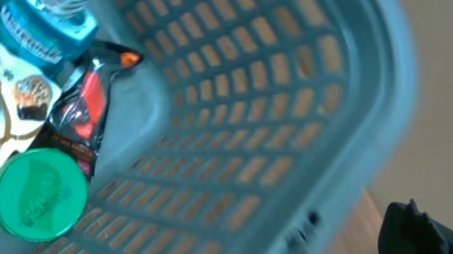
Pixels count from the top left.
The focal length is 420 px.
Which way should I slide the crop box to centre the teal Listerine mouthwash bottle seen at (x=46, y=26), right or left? Left
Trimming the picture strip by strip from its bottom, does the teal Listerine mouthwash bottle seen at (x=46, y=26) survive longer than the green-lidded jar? Yes
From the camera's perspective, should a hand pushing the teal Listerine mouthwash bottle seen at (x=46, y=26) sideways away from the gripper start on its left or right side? Right
